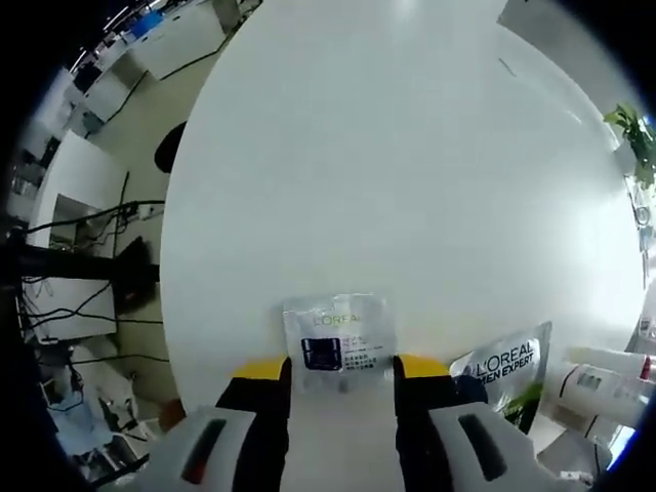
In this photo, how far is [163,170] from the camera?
2.212 ft

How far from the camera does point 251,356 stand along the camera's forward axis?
0.399 feet

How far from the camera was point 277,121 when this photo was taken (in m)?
0.14

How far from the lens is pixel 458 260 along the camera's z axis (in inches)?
4.97

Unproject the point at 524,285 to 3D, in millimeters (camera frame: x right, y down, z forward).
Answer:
(146, 21, 123)

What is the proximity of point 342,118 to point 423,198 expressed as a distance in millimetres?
85

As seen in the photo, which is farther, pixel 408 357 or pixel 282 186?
pixel 282 186

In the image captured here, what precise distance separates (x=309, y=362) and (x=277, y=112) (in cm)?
18.5

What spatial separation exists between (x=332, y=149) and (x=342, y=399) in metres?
0.17

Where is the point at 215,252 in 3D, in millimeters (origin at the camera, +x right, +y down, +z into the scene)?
(-83, -4, 129)

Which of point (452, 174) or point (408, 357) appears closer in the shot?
point (408, 357)

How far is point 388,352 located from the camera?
121mm

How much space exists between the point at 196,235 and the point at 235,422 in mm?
127

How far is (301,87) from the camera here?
0.14m

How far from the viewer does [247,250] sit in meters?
0.13

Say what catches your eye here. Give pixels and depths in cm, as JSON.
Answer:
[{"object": "silver-and-green pouch", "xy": [507, 371], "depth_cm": 11.2}, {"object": "white table", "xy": [410, 185], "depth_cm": 13.2}, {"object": "small silver sachet", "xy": [333, 340], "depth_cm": 12.2}]

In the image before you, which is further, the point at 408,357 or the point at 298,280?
the point at 298,280

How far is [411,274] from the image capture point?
0.13 m
